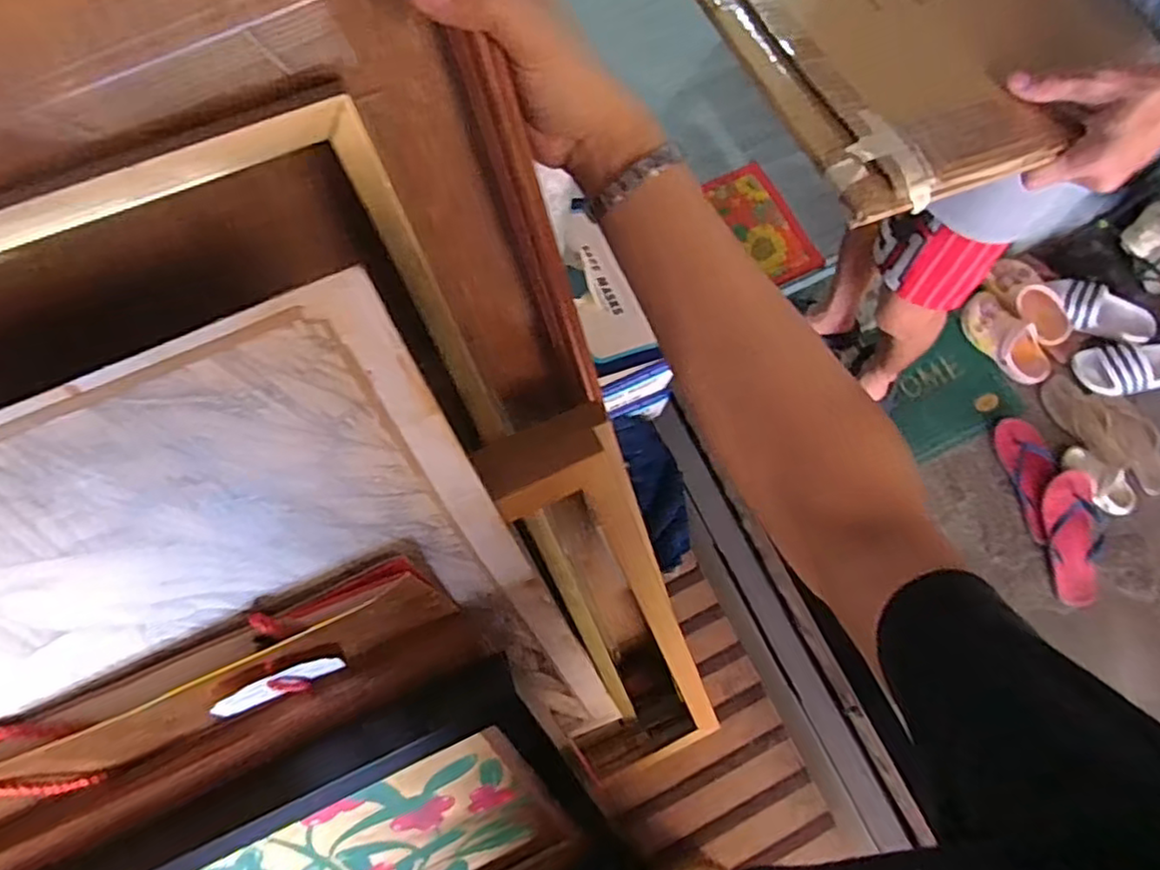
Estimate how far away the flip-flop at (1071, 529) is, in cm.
145.6
